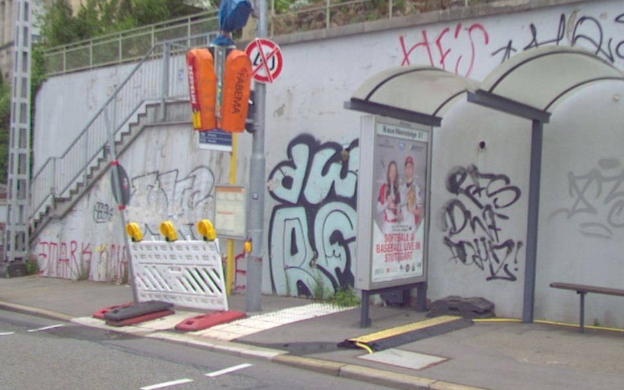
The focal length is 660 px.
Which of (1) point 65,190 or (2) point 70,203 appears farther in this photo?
(1) point 65,190

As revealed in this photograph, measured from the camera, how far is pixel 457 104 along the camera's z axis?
8.93 m

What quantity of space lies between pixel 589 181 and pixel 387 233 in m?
2.47

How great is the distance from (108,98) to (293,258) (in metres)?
9.30

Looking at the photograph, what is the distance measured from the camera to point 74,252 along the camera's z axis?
597 inches

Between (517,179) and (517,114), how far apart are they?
2.69 feet

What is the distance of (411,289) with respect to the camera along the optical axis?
334 inches

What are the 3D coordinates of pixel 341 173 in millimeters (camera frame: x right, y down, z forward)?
(452, -317, 10002)

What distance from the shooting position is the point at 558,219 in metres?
7.85

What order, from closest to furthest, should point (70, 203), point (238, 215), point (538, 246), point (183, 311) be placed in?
point (538, 246) → point (183, 311) → point (238, 215) → point (70, 203)

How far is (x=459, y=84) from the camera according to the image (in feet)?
28.9

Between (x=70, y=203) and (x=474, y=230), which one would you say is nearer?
(x=474, y=230)

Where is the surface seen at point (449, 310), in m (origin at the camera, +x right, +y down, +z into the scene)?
(1.74, 1.41, 8.18)

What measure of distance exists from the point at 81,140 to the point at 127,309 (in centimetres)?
1013

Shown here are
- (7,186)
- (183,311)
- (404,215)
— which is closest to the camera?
(404,215)

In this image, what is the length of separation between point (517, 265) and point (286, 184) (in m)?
4.10

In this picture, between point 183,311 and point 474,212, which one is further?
point 183,311

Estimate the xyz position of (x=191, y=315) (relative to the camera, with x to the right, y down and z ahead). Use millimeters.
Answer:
(-1741, 1703, 9624)

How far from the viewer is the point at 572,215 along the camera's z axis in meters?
7.75

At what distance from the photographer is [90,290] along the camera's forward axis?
13.5m

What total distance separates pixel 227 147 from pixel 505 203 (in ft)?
15.6

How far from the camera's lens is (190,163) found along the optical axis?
1255 cm

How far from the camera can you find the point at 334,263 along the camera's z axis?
1002 centimetres
